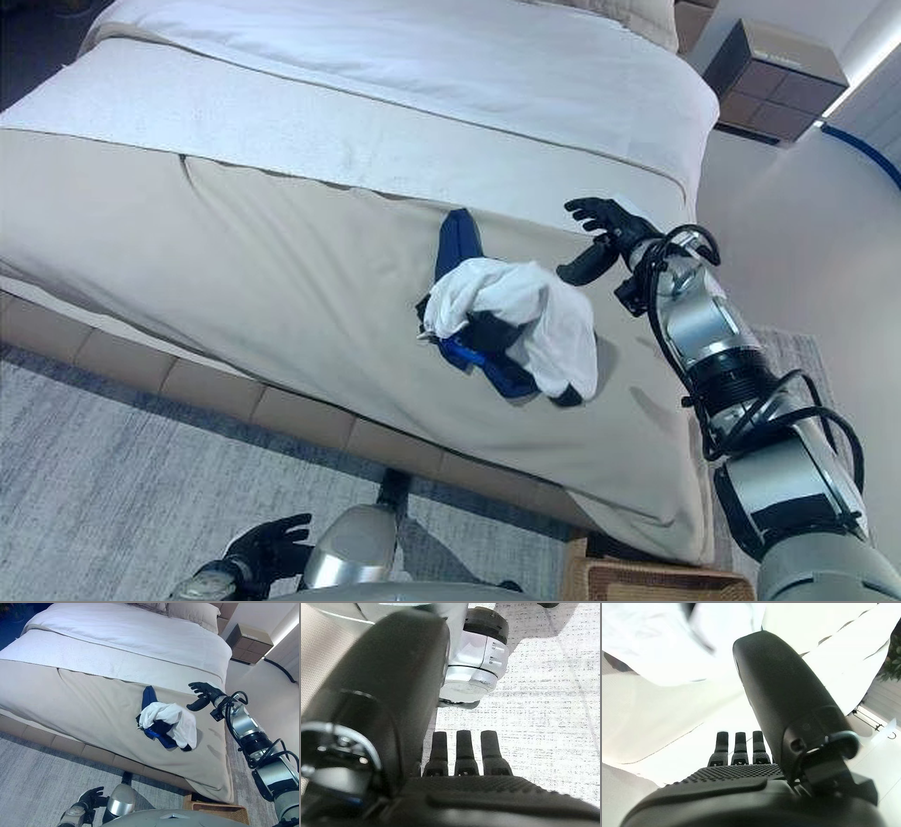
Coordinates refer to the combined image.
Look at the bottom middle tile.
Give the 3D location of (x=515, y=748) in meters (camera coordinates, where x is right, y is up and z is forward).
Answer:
(0.191, -0.099, 0.618)

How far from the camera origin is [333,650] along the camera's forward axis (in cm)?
39.3

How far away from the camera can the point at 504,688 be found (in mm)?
642

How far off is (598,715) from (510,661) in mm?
281

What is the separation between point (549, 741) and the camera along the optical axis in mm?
605

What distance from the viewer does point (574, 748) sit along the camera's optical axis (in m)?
0.593

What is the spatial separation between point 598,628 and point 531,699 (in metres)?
0.257

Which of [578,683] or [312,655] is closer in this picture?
[312,655]

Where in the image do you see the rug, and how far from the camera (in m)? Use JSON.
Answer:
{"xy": [557, 700], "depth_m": 0.612}

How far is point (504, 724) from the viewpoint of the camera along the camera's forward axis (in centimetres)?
63.0

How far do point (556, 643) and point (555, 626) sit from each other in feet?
0.163

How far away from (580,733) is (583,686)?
12.9 centimetres

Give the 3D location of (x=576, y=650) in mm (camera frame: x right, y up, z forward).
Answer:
(351, 180, 616)

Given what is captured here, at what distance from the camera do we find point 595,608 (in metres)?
0.617

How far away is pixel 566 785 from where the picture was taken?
0.588 m

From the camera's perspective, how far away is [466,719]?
0.652 metres
